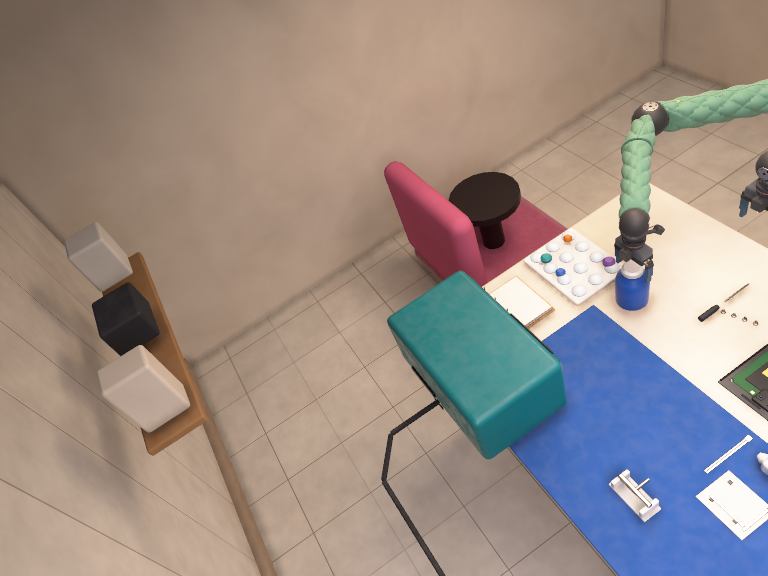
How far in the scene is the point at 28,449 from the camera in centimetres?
142.8

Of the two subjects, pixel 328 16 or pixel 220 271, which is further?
pixel 220 271

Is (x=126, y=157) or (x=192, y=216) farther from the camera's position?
(x=192, y=216)

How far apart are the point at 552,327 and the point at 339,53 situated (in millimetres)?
1669

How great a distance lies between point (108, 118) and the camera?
249.5 centimetres

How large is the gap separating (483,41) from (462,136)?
53.1cm

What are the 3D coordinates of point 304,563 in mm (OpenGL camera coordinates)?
(-336, -1165, -2523)

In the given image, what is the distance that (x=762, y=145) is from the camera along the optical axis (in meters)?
3.269

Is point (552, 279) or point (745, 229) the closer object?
point (552, 279)

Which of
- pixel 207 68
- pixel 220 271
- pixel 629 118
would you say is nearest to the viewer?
pixel 207 68

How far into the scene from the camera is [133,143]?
8.536ft

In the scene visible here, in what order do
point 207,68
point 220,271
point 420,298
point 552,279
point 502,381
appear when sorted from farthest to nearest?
point 220,271 > point 207,68 > point 552,279 > point 420,298 > point 502,381

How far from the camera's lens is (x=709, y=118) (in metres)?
1.976

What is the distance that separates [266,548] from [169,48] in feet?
7.108

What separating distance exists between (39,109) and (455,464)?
7.364ft

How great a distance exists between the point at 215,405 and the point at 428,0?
234.5cm

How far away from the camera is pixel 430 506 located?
252.2 centimetres

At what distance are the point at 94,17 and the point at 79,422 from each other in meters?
1.527

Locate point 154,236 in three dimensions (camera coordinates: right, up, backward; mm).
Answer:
(-1114, 250, -2896)

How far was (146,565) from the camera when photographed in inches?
63.74

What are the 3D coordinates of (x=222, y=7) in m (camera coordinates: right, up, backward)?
(-0.668, 1.161, -2.469)

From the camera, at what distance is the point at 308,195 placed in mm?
3197

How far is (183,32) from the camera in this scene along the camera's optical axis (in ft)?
8.039
